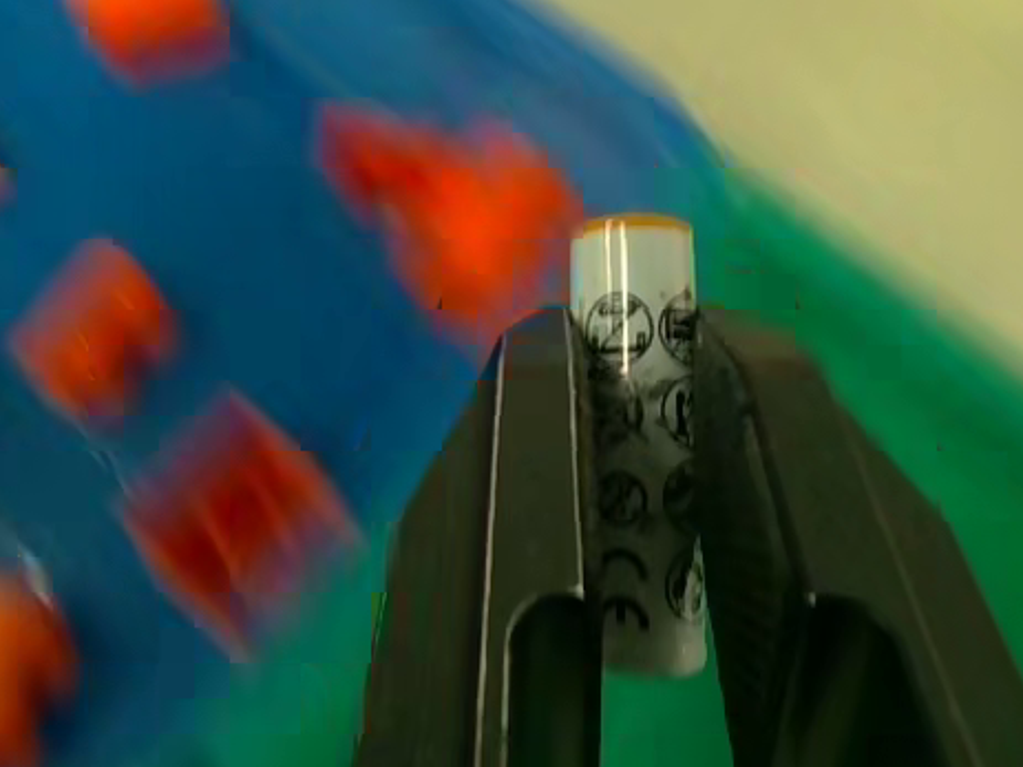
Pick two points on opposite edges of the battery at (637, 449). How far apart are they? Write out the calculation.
Actual size ≈ 4.8 cm
Edge pixels: (631, 215), (644, 672)
Size in pixels = √((644 − 631)² + (672 − 215)²) = 457 px
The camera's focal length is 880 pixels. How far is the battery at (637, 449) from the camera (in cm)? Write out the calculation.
Depth = focal length × actual size / size in pixels = 880 × 4.8 / 457 = 9.2 cm
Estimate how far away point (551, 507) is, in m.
0.06
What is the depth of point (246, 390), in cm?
19.3
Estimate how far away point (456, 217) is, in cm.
20.6
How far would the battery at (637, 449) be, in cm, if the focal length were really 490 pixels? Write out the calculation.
Depth = focal length × actual size / size in pixels = 490 × 4.8 / 457 = 5.1 cm
